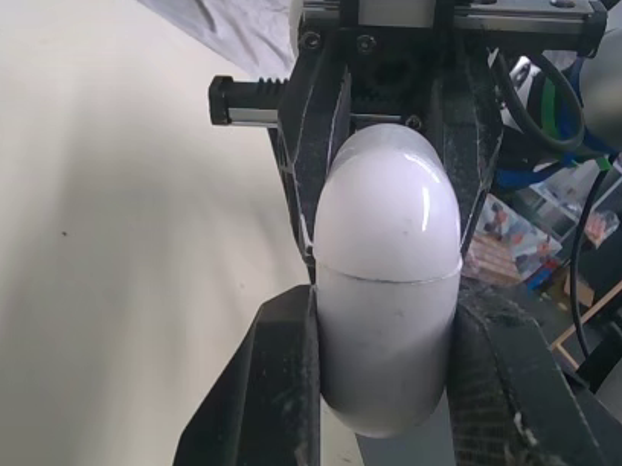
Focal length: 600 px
How far is the case @ [387, 290] from me, looking through this camera? Tell me briefly.
8.1 cm, roughly.
Give the 3D distance separating point [362, 287] and the case @ [387, 290]. Tell me briefly.
Roughly 0.3 cm.
Give me the depth of point [368, 212]. Tell me briefly.
It's about 8.3 cm away.
How far apart are point [357, 247] and point [162, 261] in real space, point to point? Tell me briefly.
Around 20.9 cm, point to point.
How far is point [357, 247] from me, looking through this camera? Tell me briefly.
8.3 cm, roughly.
Checking: how far is point [162, 261] from my camera right now? Tell me briefly.
Around 27.8 cm.
Taking depth into account, what's the distance between point [368, 212] and point [577, 416]? Tell me briefly.
It's about 3.7 cm.
please estimate depth for point [577, 416]
Tell me briefly.
About 6.2 cm from the camera.
